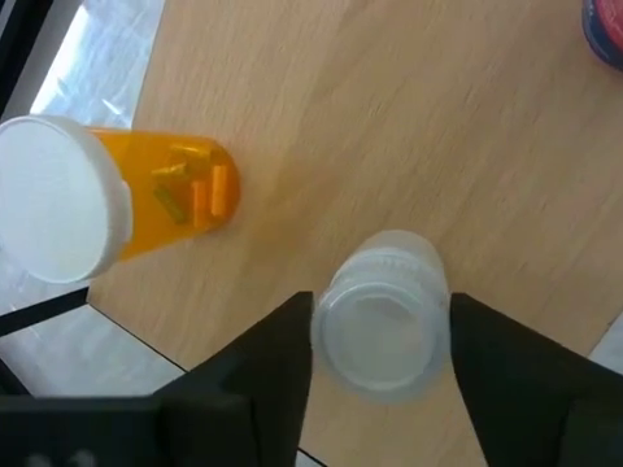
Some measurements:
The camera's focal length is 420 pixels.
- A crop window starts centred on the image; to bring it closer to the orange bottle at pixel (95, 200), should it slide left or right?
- left
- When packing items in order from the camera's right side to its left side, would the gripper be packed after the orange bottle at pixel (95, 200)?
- no
